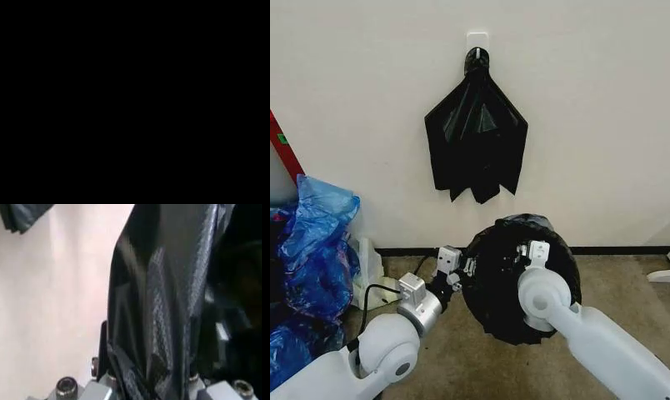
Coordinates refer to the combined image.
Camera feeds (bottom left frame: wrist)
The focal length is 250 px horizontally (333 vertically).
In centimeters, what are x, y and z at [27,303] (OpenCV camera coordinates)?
(-18.5, 0.2, 42.6)

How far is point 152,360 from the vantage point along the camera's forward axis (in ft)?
0.28

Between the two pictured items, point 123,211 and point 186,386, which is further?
point 123,211

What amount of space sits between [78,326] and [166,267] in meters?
0.46

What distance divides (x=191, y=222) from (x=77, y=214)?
369 mm

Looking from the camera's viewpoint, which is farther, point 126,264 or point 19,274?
point 19,274

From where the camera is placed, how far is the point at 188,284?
8.3cm

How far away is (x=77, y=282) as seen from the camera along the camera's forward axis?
47.8 centimetres

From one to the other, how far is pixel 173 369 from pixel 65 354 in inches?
18.96

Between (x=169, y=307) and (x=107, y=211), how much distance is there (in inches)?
15.63

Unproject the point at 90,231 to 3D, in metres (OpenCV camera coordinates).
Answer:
(-0.076, -0.096, 0.452)

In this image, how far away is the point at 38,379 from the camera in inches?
20.06

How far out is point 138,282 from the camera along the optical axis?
9.6cm

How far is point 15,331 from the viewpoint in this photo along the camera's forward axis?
43.2 cm

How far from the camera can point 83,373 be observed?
1.956 ft

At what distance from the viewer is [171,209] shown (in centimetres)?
9.2

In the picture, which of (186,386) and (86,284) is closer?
(186,386)
